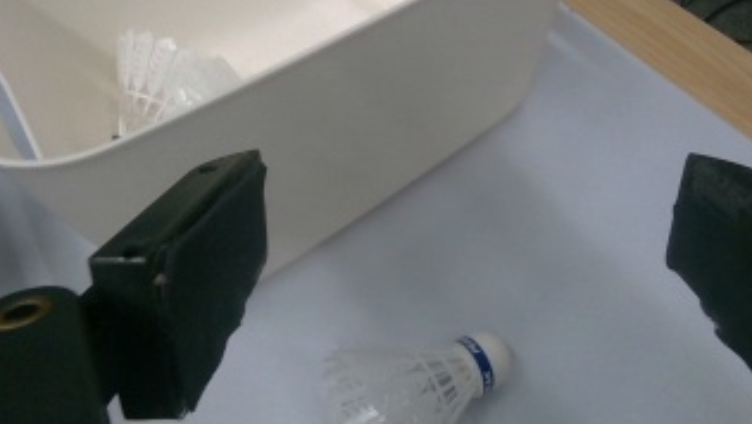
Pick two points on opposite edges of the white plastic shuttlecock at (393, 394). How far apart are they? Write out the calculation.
Real size ≈ 8.0 cm
Opposite edges: (329, 402), (504, 381)
Size in pixels = √((504 − 329)² + (402 − 381)²) = 176 px
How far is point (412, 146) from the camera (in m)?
0.256
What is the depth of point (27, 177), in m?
0.136
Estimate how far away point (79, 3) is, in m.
0.277
